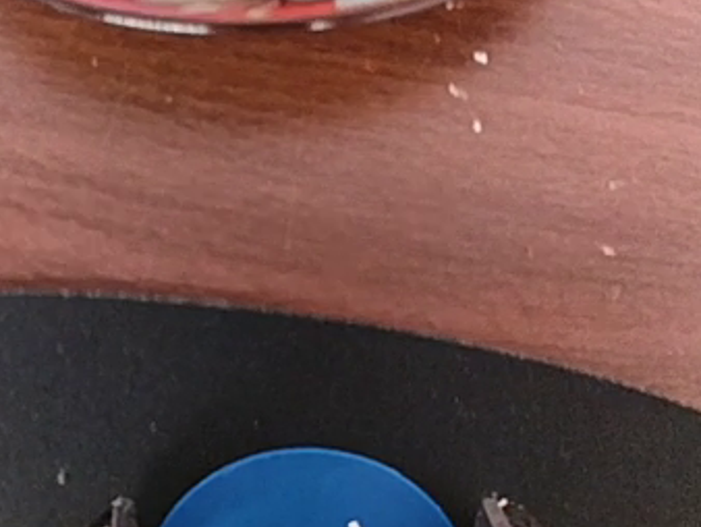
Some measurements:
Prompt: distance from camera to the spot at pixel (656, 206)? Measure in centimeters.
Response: 11.9 cm

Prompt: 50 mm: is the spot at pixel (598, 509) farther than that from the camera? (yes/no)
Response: yes

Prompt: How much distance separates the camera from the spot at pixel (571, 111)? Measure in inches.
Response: 4.7 in

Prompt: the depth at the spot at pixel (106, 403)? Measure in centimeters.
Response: 10.4 cm

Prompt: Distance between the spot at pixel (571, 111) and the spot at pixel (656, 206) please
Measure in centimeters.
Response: 2.3 cm

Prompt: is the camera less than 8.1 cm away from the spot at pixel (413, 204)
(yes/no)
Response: no

